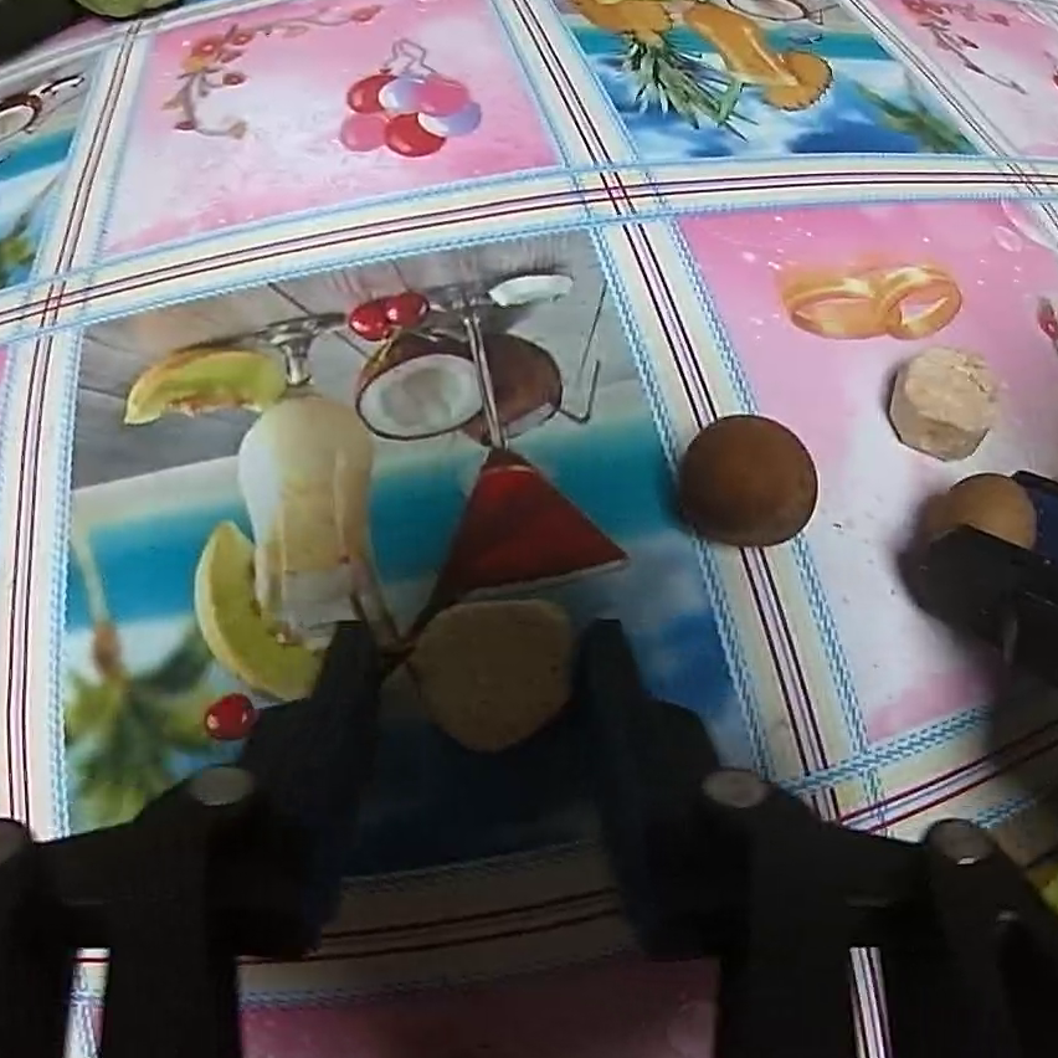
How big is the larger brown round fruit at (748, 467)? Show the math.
Real span ~ 2.2 cm
Edge pixels: (742, 549), (753, 414)
Span in pixels = sqrt((753 - 742)**2 + (549 - 414)**2) = 135 px
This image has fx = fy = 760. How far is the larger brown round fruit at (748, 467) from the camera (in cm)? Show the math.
Distance from the camera = focal length * real span / span in pixels = 760 * 2.2 / 135 = 12.4 cm
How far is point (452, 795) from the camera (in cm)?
11.3
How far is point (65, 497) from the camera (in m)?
0.141
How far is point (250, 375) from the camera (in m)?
0.153
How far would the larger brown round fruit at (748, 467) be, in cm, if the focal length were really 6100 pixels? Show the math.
Distance from the camera = focal length * real span / span in pixels = 6100 * 2.2 / 135 = 99.4 cm
